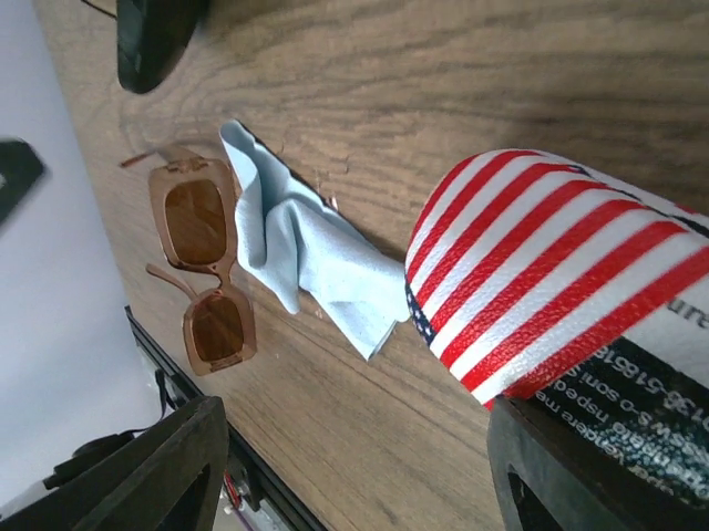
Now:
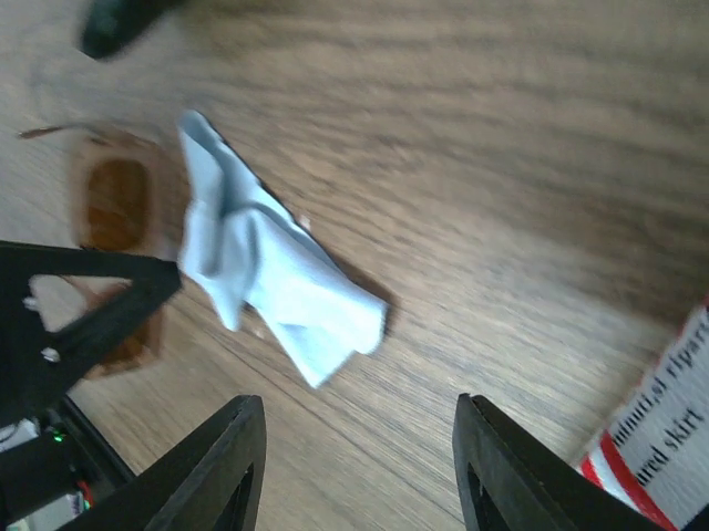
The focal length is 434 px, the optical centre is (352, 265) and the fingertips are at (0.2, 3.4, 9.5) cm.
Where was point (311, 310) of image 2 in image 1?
[351, 286]
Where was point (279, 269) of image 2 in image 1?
[318, 252]
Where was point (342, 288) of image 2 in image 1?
[370, 261]
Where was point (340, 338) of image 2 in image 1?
[380, 310]
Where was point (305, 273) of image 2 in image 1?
[338, 252]
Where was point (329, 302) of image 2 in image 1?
[361, 276]
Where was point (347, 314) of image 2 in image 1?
[379, 285]
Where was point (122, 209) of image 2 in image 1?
[205, 222]
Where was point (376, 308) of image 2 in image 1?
[399, 275]
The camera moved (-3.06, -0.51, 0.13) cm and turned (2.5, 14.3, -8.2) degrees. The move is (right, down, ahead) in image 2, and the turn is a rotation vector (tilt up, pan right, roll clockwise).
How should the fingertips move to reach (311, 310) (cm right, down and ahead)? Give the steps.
In image 1: (351, 286)
Lens distortion: small
Corrected for the turn = (351, 286) rotated by (-2.5, -14.3, 8.2) degrees = (236, 298)
Shift in x = 236 − 311 = -75 px
Pixels from centre = 236 − 352 = -116 px
Depth = (focal length × move right − pixels from centre × move ahead) / shift = (434 × (-3.06) − (-116) × 0.13) / (-75) = (-1328.04 − (-15.08)) / (-75) = -1312.96 / (-75) = 17.5 cm
Right of the camera = (x − centre x) × depth / focal length = (311 − 352) × 17.5 / 434 = -1.7 cm
Down from the camera = (y − centre y) × depth / focal length = (310 − 265) × 17.5 / 434 = 1.8 cm
Offset = (right, down, depth) − fingertips = (-1.7, 1.8, 17.5) − (0.2, 3.4, 9.5) = (-1.9, -1.6, 8.0) cm
Between the fingers? no
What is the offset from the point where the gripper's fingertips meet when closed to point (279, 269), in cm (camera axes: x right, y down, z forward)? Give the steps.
In image 1: (318, 252)
Lens distortion: small
Corrected for the turn = (318, 252) rotated by (-2.5, -14.3, 8.2) degrees = (206, 258)
Shift in x = 206 − 279 = -73 px
Pixels from centre = 206 − 352 = -146 px
Depth = (focal length × move right − pixels from centre × move ahead) / shift = (434 × (-3.06) − (-146) × 0.13) / (-73) = (-1328.04 − (-18.98)) / (-73) = -1309.06 / (-73) = 17.9 cm
Right of the camera = (x − centre x) × depth / focal length = (279 − 352) × 17.9 / 434 = -3.0 cm
Down from the camera = (y − centre y) × depth / focal length = (269 − 265) × 17.9 / 434 = 0.2 cm
Offset = (right, down, depth) − fingertips = (-3.0, 0.2, 17.9) − (0.2, 3.4, 9.5) = (-3.2, -3.2, 8.4) cm
Between the fingers? no
